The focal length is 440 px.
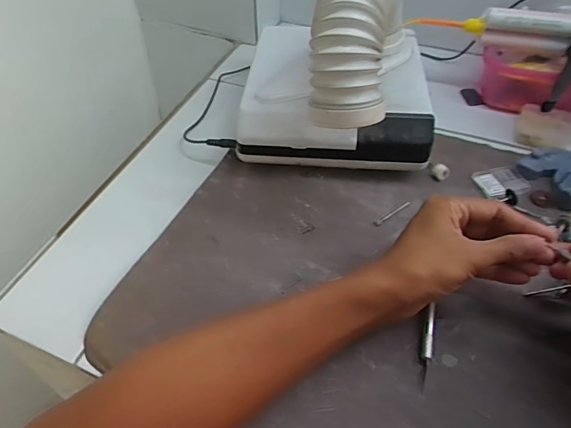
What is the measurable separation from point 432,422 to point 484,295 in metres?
0.12

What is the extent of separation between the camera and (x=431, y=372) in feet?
1.11

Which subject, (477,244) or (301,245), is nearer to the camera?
(477,244)

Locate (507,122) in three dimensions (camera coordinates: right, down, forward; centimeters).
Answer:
(25.6, -10.6, 52.4)

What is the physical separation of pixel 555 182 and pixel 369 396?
0.30 m

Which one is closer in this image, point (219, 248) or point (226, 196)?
point (219, 248)

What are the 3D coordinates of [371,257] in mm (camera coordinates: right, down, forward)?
(77, 39, 402)

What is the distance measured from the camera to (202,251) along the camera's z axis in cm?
40.4

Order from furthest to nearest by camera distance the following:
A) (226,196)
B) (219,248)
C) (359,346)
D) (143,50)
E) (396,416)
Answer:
(143,50)
(226,196)
(219,248)
(359,346)
(396,416)

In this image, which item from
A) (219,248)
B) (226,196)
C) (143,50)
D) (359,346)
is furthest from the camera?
(143,50)

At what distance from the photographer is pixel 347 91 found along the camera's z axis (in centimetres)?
34.4

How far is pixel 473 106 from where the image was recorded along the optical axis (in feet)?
1.83

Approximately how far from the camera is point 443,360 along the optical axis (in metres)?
0.35

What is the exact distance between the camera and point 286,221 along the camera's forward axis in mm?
432

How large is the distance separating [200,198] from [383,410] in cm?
25.3

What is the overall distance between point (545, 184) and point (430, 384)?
0.910 feet

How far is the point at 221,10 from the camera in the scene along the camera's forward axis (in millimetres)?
633

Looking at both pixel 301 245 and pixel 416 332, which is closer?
pixel 416 332

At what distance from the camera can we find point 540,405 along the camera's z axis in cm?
32.6

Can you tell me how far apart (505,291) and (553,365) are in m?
0.06

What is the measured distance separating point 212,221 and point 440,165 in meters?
0.24

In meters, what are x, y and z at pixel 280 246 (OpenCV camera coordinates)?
(-0.005, 0.031, 0.413)

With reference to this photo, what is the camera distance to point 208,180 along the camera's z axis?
463 mm
